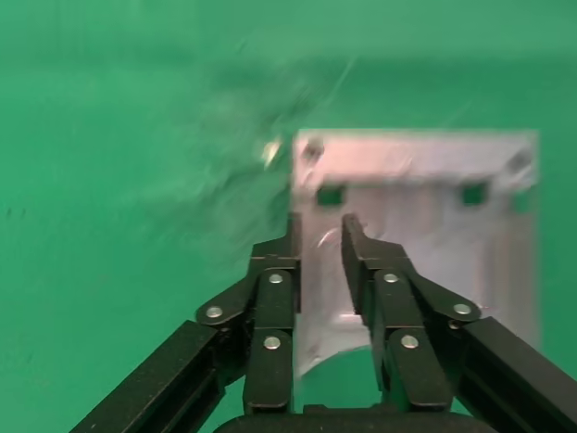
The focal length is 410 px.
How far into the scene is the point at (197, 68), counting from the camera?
20.1 cm

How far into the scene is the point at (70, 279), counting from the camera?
19.6 cm

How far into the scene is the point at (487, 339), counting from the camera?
8.4 cm

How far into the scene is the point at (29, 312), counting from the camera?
19.5 cm

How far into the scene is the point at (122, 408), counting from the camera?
6.9 cm

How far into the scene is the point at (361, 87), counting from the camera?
20.0 cm

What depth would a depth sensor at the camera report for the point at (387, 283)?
10.6 cm

